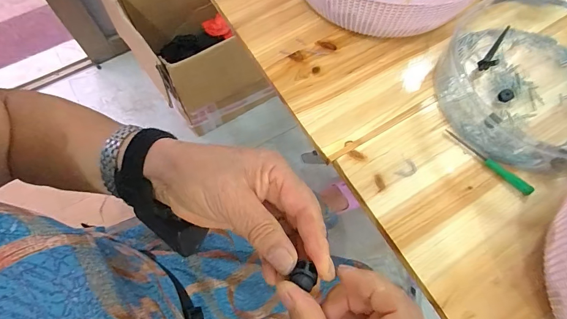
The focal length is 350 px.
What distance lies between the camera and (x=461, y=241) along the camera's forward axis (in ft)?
1.07

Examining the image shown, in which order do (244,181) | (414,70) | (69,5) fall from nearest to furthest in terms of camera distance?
(244,181), (414,70), (69,5)

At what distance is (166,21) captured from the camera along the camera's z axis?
123.0cm

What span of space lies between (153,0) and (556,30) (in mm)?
1128

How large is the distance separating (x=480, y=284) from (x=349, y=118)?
0.20 metres

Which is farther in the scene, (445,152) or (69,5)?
(69,5)

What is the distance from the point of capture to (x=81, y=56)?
1394mm

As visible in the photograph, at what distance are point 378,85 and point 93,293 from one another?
0.34 m

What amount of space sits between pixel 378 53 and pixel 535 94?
176 millimetres

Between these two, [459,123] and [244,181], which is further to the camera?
[459,123]

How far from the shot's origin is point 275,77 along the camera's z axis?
15.92 inches

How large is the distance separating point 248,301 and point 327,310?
30.4 cm

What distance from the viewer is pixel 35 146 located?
282 millimetres

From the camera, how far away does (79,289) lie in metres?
0.22

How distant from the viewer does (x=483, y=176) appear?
35.1 centimetres

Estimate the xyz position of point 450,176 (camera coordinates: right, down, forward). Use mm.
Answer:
(170, 17, 353)

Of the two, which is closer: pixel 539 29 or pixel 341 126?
pixel 341 126

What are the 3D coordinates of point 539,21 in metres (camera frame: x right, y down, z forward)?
(0.324, -0.174, 0.439)

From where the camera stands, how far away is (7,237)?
0.20 metres

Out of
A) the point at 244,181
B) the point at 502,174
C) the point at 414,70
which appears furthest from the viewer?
the point at 414,70

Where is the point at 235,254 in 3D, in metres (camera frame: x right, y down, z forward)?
(-0.075, 0.147, 0.540)

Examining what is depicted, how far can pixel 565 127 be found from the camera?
373 millimetres

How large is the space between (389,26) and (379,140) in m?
0.13
